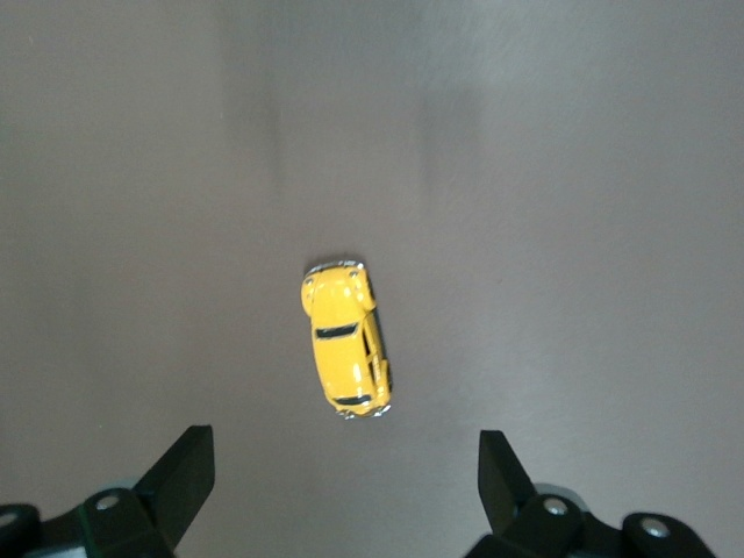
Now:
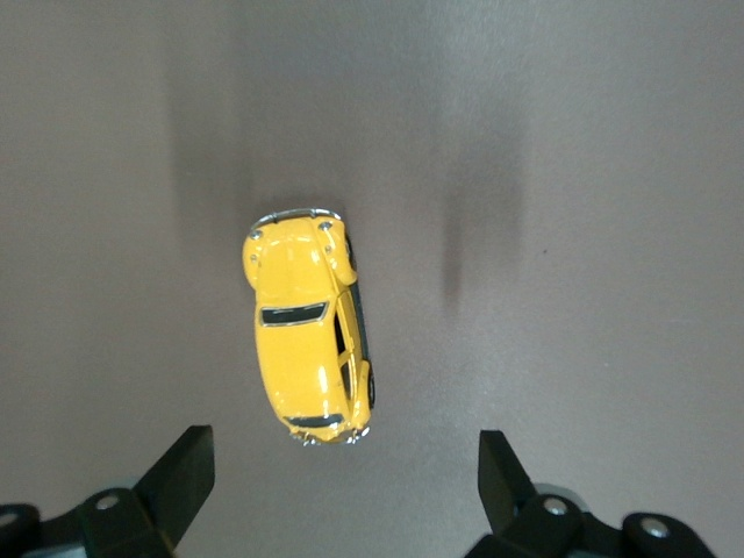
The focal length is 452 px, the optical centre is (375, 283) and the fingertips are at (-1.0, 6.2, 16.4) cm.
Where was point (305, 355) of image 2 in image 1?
[344, 358]
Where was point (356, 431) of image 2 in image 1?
[381, 408]
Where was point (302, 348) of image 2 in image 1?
[342, 353]
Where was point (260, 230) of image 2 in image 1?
[311, 278]
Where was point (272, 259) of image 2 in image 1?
[320, 297]
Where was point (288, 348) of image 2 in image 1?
[333, 353]
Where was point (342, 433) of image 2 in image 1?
[371, 409]
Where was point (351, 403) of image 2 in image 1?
[376, 388]
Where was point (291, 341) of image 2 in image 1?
[335, 349]
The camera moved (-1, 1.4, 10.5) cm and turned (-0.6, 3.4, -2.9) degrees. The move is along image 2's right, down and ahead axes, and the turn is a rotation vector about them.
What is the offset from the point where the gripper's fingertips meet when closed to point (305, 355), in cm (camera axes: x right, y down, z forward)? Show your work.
Same point in image 1: (344, 358)
Lens distortion: small
With the camera's turn undone = (344, 358) rotated by (0.6, -3.4, 2.9) degrees = (313, 351)
Shift in x = 313 - 305 = 8 px, too small to triangulate
Depth ~ 18.8 cm
Right of the camera = (x - centre x) * depth / focal length = (305 - 375) * 18.8 / 452 = -2.9 cm
Down from the camera = (y - centre y) * depth / focal length = (355 - 283) * 18.8 / 452 = 3.0 cm
From the fingertips = (right, down, depth) - fingertips = (-2.9, 3.0, 18.8) - (-1.0, 6.2, 16.4) = (-1.9, -3.2, 2.4) cm
Between the fingers? no
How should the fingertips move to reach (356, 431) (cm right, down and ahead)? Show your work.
Same point in image 1: (381, 408)
Lens distortion: small
With the camera's turn undone = (381, 408) rotated by (0.6, -3.4, 2.9) degrees = (348, 403)
Shift in y = 403 - 431 = -28 px
Pixels from centre = 403 - 283 = 120 px
Depth = (focal length * move down - pixels from centre * move ahead) / shift = (452 * 1.4 - 120 * 10.5) / (-28) = (632.8 - 1260) / (-28) = -627.2 / (-28) = 22.4 cm
Right of the camera = (x - centre x) * depth / focal length = (356 - 375) * 22.4 / 452 = -0.9 cm
Down from the camera = (y - centre y) * depth / focal length = (431 - 283) * 22.4 / 452 = 7.3 cm
From the fingertips = (right, down, depth) - fingertips = (-0.9, 7.3, 22.4) - (-1.0, 6.2, 16.4) = (0.1, 1.1, 6.0) cm
Between the fingers? no
